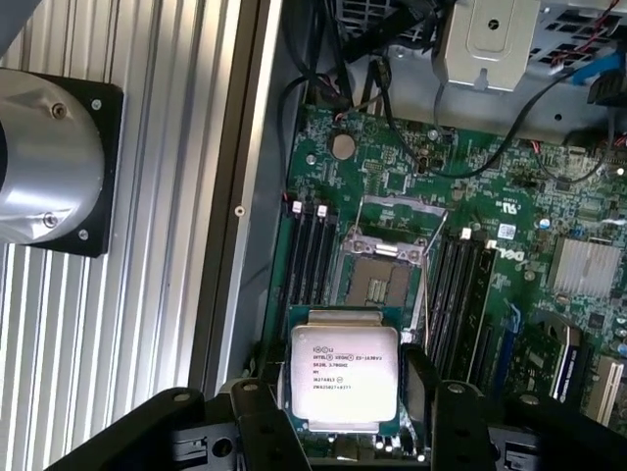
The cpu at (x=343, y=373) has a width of 0.039 m.
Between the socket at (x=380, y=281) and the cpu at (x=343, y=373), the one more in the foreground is the cpu.
